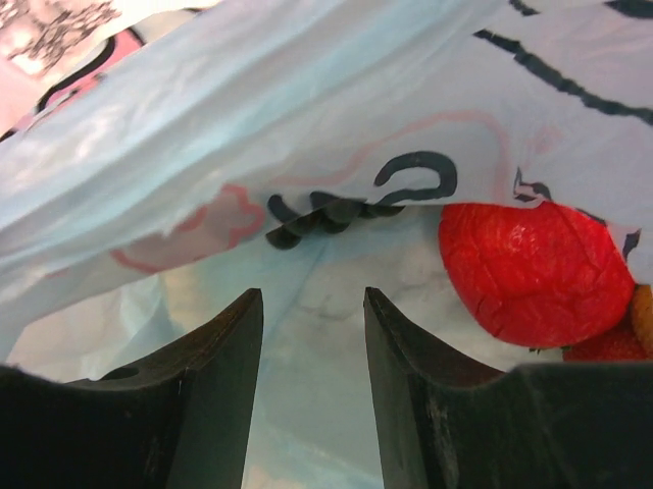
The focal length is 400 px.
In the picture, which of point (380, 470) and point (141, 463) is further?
point (380, 470)

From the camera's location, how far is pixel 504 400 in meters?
0.04

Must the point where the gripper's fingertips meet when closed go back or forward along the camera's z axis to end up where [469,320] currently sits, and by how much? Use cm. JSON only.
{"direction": "forward", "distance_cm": 3.6}

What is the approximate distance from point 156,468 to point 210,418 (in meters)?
0.02

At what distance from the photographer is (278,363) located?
8.39 inches

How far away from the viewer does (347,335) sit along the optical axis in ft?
0.66

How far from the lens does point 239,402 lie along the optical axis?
0.11m

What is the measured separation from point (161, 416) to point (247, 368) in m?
0.06

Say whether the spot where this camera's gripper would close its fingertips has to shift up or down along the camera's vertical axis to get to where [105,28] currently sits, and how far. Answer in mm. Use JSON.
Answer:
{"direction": "up", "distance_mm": 145}

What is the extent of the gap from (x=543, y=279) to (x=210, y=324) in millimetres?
100

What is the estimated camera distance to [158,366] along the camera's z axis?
0.262ft

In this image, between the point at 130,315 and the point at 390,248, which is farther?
the point at 130,315

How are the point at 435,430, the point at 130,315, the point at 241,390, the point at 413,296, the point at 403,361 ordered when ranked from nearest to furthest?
the point at 435,430 → the point at 403,361 → the point at 241,390 → the point at 413,296 → the point at 130,315

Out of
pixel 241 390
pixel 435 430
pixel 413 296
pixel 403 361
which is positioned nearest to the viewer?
pixel 435 430

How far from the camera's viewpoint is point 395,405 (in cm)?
8.6

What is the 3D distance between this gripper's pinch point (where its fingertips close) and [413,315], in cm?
6.5

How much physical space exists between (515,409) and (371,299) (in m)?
0.10

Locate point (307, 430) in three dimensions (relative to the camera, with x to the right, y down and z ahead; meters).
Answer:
(-0.012, 0.098, 0.213)

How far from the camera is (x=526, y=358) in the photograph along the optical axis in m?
0.18

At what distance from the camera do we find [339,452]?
0.21m

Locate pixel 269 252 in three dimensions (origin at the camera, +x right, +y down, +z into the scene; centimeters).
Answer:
(-3.1, 0.3, 20.7)

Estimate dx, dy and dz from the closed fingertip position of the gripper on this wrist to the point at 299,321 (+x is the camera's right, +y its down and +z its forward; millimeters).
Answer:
(-9, 19, 58)

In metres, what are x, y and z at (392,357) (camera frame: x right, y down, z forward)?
(0.014, 0.024, 0.087)

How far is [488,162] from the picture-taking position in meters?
0.11

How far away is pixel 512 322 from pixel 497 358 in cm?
5.9

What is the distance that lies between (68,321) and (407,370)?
0.781ft

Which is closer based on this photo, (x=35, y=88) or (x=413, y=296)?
(x=413, y=296)
